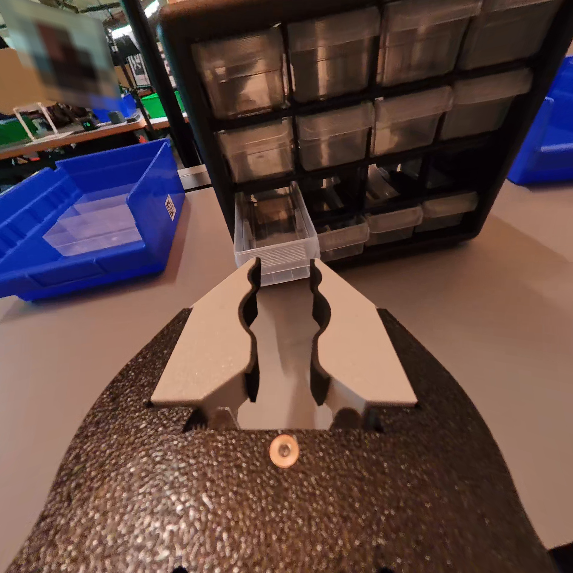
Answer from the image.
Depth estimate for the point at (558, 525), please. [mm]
121 mm
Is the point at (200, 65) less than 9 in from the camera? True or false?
True
